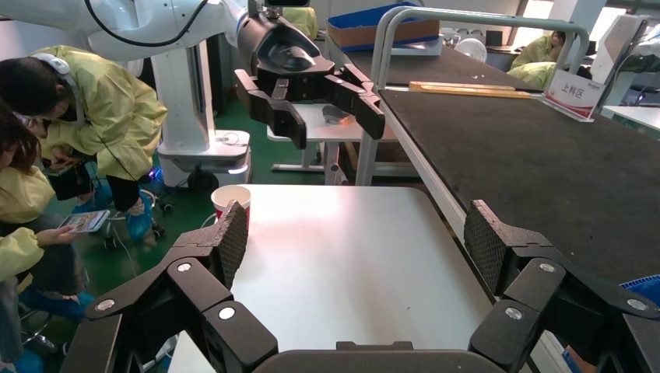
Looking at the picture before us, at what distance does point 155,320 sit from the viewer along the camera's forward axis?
9.3 cm

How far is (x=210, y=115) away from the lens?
233.4 cm

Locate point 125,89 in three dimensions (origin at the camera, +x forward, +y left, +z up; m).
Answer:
(1.596, 0.979, 0.478)

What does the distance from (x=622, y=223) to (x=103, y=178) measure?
1995 mm

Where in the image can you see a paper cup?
[231, 198]

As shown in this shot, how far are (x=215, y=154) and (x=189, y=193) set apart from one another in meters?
0.341

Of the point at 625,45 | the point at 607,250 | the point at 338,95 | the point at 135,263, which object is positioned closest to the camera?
the point at 338,95

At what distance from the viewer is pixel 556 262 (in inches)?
4.04

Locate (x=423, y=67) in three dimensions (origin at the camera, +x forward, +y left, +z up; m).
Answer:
(1.499, -0.402, 0.546)

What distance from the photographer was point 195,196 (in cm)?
232.5

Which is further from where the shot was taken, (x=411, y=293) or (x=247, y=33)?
(x=411, y=293)

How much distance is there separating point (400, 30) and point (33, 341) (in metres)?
1.999

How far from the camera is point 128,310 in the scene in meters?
0.087

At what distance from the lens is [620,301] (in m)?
0.086

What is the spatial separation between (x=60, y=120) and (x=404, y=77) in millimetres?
1409

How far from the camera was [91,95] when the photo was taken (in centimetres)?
142.8

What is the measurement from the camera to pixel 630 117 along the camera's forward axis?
2.585 m

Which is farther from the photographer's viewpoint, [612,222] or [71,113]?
[71,113]
